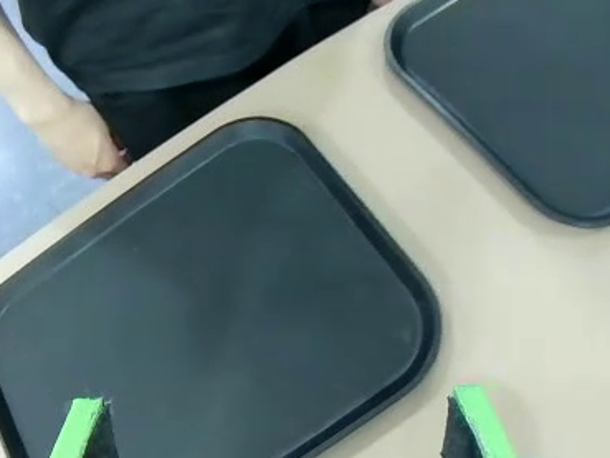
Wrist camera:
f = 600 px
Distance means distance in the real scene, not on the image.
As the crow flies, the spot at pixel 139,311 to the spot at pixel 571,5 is 48 centimeters.
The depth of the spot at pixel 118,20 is 52 centimeters.
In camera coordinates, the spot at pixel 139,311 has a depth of 46 centimeters.
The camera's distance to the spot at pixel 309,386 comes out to 41 centimeters.
